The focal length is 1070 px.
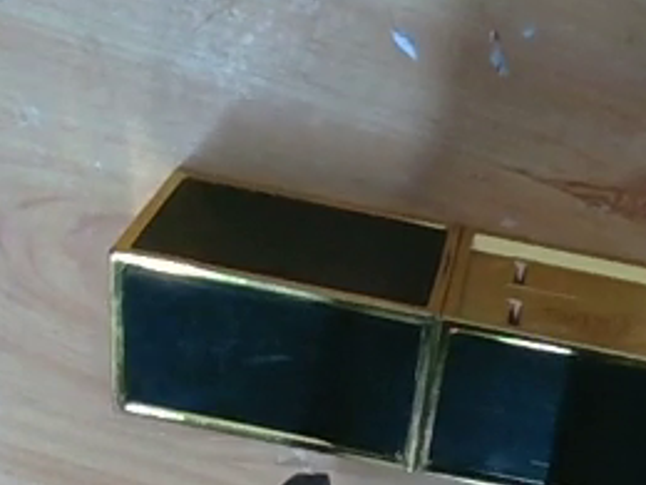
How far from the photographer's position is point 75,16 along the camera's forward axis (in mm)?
135

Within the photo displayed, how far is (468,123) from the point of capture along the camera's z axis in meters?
0.129

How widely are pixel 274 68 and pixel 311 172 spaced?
14 millimetres

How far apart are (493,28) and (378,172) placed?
0.023 meters

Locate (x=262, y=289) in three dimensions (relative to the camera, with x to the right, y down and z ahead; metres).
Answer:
(-0.006, 0.006, 0.123)

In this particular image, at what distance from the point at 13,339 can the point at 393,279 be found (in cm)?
6.4

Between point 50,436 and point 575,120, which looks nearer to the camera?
point 575,120

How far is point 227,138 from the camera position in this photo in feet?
0.451

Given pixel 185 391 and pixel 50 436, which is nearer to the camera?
pixel 185 391

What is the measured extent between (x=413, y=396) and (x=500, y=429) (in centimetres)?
1.1

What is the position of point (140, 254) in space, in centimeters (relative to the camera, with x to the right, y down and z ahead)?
(-2.0, 0.2, 12.6)

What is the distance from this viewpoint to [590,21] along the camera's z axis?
120 millimetres

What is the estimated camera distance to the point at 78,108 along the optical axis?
14.0 cm

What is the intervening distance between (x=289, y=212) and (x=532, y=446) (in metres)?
0.041

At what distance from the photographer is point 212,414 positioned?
0.132m

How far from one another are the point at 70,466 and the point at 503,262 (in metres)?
0.080

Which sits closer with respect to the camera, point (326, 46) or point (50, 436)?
point (326, 46)

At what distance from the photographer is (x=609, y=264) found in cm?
13.2

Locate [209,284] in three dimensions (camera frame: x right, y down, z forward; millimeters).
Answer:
(-12, 5, 124)

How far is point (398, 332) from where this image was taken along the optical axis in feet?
0.394

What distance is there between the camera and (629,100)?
0.403 feet
